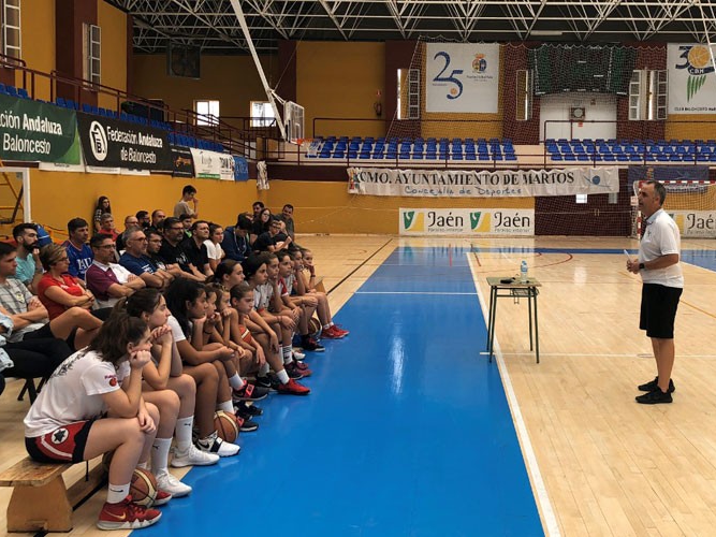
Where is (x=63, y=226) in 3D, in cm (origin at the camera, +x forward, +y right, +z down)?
(1385, -500, -72)

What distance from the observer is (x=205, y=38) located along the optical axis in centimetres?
3413

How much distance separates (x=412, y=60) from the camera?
33799 millimetres

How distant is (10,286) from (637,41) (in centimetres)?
3227

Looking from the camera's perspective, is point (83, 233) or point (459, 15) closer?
point (83, 233)

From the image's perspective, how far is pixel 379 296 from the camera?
1371 cm

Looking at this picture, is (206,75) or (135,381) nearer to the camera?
(135,381)

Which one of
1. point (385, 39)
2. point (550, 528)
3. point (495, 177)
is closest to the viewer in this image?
point (550, 528)

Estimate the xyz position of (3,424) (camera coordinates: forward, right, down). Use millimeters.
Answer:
(6039, -2618, 1155)

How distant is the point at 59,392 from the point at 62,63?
2145 centimetres

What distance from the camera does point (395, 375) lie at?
25.9 ft

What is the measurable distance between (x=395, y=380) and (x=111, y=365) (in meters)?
3.94

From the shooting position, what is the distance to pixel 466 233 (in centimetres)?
2981

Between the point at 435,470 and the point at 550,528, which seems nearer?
the point at 550,528

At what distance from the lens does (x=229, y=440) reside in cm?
558

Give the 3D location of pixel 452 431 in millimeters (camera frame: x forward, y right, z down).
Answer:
(5954, 698, 1201)

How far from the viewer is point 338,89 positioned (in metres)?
34.4

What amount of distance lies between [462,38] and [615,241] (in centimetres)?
1135

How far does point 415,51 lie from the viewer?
33734 millimetres

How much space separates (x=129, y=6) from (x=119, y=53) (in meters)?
2.20

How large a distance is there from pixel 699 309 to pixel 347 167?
762 inches

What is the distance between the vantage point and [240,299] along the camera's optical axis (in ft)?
20.7

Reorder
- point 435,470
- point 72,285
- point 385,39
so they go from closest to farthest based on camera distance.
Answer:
point 435,470
point 72,285
point 385,39
